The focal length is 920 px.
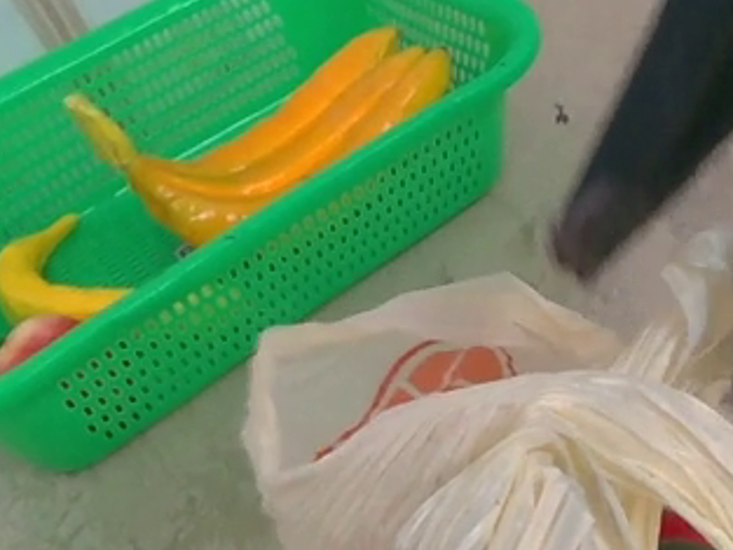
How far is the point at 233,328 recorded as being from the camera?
46.7 centimetres

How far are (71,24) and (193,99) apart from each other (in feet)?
0.33

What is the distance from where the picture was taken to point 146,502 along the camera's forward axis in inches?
17.73

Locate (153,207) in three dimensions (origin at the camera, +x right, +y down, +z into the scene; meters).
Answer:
(-0.112, -0.036, 0.507)

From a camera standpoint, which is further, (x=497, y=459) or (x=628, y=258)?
(x=628, y=258)

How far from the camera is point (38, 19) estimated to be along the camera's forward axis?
2.082 ft

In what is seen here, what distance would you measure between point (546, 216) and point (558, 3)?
24.0 cm

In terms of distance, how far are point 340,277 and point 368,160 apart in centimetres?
8.6

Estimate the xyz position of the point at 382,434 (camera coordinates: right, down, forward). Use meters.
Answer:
(0.002, 0.019, 0.110)

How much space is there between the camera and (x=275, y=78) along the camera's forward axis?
2.170ft

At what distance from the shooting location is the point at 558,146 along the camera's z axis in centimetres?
55.4

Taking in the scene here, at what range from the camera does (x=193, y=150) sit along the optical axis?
64.1 centimetres

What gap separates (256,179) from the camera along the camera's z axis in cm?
53.6

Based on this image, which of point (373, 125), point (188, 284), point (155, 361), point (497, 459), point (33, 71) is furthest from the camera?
point (33, 71)

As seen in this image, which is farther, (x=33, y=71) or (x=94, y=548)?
(x=33, y=71)

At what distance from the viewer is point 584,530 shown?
7.8 cm

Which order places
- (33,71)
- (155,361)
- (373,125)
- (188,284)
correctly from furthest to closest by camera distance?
(33,71), (373,125), (155,361), (188,284)

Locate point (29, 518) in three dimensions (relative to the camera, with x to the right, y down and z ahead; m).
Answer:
(-0.160, 0.117, 0.464)

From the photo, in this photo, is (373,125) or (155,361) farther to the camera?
(373,125)

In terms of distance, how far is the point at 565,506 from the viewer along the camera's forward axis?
81mm

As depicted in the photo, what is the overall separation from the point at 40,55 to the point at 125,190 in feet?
0.35

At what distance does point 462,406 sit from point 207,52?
56.9 centimetres
